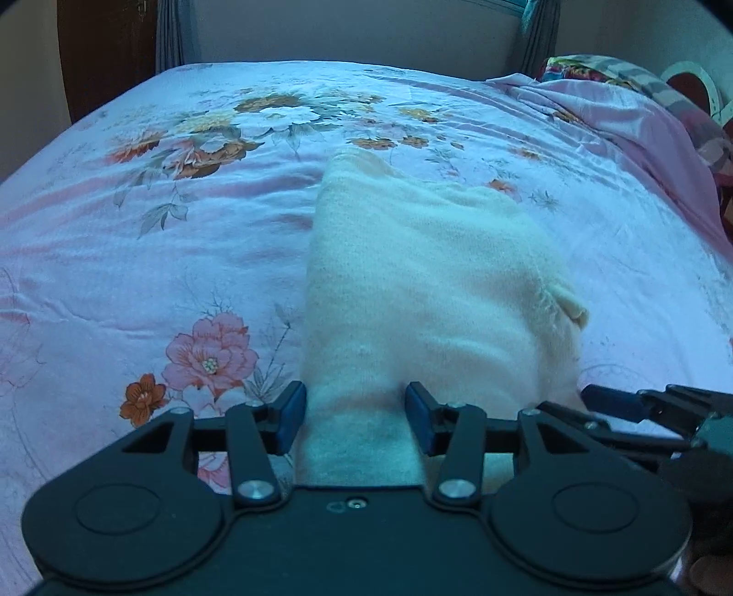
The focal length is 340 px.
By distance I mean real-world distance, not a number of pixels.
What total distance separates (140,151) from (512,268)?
49.0 cm

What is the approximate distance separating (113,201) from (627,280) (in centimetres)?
57.2

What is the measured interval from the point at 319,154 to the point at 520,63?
5.658ft

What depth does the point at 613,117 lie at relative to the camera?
564 millimetres

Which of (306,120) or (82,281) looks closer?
(82,281)

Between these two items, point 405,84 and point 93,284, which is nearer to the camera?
point 93,284

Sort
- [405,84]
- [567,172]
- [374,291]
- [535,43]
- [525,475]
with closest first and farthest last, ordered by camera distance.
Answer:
[525,475] < [374,291] < [567,172] < [405,84] < [535,43]

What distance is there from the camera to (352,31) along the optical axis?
51.23 inches

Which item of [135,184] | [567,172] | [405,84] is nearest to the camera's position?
[135,184]

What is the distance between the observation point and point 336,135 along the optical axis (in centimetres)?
41.3

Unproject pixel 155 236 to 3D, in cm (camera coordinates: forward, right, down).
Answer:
(26.2, -18.0, -6.6)

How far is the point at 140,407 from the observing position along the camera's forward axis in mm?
160

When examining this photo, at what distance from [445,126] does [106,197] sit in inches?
20.20

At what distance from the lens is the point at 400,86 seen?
0.681 meters

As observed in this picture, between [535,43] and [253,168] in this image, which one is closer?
[253,168]

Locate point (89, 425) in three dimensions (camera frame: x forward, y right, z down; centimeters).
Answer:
(14.6, -15.9, 6.7)

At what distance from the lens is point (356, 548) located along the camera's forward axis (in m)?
0.047

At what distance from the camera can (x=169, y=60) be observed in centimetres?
122.4

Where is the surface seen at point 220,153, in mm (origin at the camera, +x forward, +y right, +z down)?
(369, -172, -196)

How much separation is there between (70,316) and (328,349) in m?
0.213

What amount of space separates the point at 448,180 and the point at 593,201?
0.799ft

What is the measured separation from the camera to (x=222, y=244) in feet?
0.854

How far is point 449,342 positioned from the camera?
0.173m
